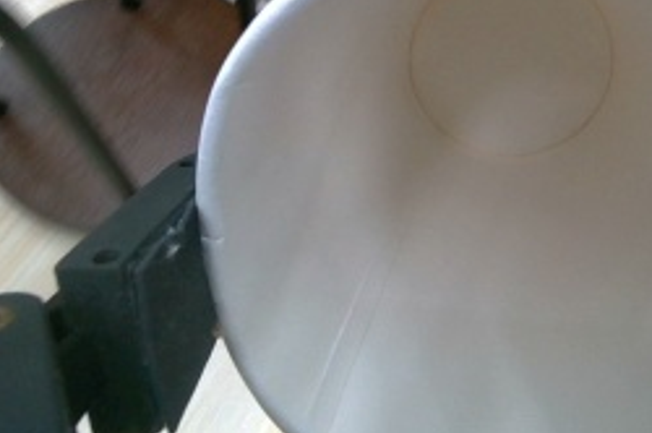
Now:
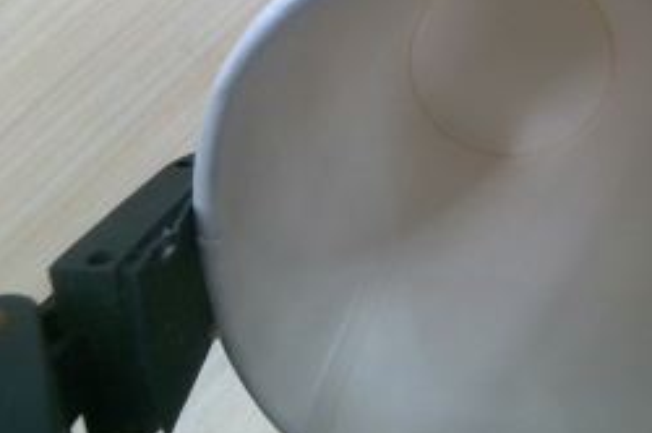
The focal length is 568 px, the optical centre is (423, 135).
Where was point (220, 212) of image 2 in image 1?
moved
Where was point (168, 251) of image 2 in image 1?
on the gripper
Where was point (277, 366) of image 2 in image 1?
moved
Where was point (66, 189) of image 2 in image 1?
out of view
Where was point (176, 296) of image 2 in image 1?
on the gripper
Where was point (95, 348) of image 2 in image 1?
on the gripper
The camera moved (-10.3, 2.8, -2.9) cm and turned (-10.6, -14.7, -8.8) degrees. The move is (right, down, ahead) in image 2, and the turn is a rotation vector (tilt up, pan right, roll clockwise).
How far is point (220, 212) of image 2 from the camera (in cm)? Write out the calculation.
In image 1: it moved, so can't triangulate
Depth ≈ 7.5 cm
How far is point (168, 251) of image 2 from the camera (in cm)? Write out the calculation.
In image 1: it moves with the camera, so can't triangulate
Depth ≈ 6.9 cm
